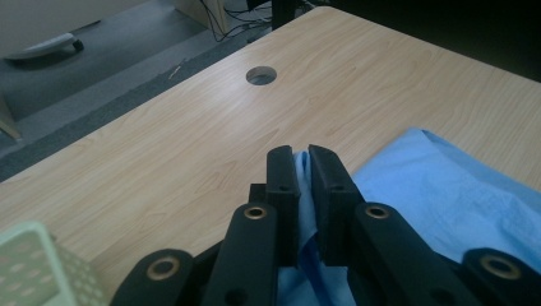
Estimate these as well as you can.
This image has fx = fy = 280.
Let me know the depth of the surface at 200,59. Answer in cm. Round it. 150
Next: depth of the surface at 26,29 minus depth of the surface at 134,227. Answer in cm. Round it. 77
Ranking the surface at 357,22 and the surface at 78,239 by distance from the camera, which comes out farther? surface at 357,22
